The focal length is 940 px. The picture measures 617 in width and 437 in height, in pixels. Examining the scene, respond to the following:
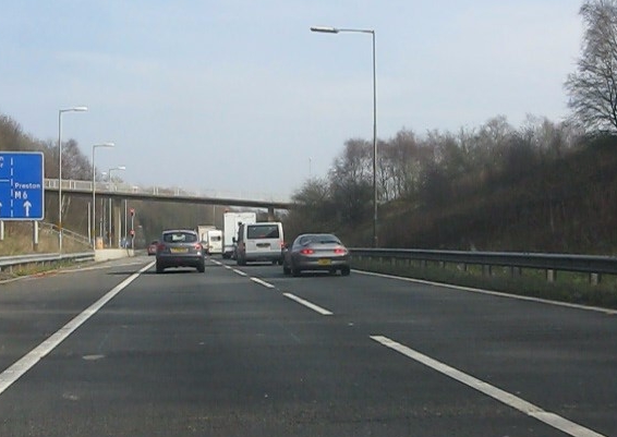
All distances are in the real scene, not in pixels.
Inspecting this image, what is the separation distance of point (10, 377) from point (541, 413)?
535 centimetres

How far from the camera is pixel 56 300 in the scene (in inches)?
817

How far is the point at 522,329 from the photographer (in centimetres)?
1320

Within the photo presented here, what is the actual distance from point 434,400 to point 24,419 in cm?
342

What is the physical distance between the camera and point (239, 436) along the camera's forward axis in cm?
688

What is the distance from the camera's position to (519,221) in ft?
197

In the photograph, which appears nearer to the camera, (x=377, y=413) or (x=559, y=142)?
(x=377, y=413)

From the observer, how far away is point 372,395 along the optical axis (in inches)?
331

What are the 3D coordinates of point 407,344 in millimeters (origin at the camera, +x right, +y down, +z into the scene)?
(1232, 1579, 11772)

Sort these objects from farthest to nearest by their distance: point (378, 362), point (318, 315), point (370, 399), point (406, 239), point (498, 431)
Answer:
point (406, 239) → point (318, 315) → point (378, 362) → point (370, 399) → point (498, 431)

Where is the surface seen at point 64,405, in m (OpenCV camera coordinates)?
(-2.10, 1.61, 8.09)

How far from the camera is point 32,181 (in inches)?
1512

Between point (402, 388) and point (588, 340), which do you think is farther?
point (588, 340)

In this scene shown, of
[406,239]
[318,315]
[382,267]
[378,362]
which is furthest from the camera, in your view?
[406,239]

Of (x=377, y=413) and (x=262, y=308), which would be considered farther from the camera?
(x=262, y=308)

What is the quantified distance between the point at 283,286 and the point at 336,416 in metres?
17.6

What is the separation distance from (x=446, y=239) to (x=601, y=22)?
1770 cm

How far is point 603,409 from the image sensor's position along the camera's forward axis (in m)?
7.67

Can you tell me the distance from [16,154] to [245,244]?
41.3ft

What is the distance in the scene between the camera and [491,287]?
21.5 m

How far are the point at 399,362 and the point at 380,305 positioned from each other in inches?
291

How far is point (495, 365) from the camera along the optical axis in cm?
996

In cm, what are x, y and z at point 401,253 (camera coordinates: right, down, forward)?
(318, 119, 3217)
